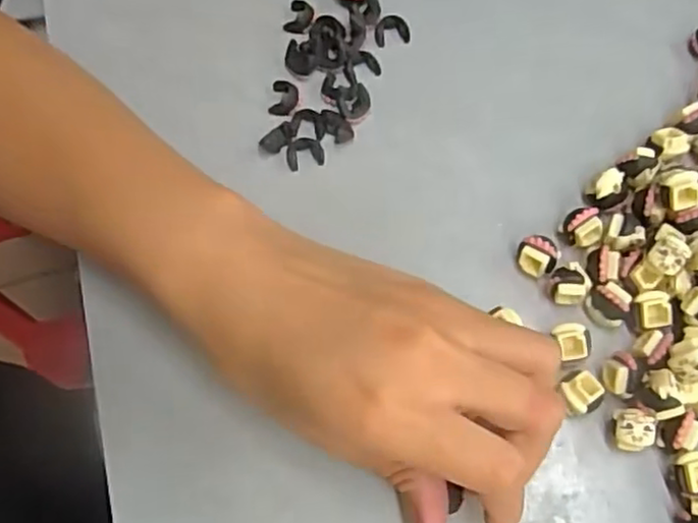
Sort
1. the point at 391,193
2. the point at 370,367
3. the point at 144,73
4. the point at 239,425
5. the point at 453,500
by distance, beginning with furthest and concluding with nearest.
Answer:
the point at 144,73 → the point at 391,193 → the point at 239,425 → the point at 453,500 → the point at 370,367

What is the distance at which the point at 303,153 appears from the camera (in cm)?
30.0

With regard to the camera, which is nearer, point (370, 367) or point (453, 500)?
point (370, 367)

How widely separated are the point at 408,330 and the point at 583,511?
100mm

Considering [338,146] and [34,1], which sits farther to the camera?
[34,1]

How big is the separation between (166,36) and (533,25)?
0.17 metres

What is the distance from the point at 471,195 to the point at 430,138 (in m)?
0.03

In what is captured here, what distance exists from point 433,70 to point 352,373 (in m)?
0.17

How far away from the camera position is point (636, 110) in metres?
0.29

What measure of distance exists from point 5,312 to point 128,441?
69.5cm

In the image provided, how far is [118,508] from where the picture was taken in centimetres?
24.8

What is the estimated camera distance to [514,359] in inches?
8.22

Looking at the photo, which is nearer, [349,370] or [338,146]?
[349,370]

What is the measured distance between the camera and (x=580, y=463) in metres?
0.23

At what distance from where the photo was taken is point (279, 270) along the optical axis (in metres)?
0.23

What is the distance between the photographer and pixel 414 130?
299 mm

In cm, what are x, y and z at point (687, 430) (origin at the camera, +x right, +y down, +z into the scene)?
(12.0, 6.0, 22.2)

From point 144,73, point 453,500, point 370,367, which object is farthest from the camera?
point 144,73

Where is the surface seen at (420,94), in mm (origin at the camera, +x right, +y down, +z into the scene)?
(33, -74, 306)

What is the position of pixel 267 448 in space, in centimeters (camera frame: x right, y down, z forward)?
(-3.0, 7.0, 25.3)

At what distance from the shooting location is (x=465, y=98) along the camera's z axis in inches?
11.90

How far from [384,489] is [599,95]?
0.645 feet

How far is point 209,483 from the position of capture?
250 millimetres
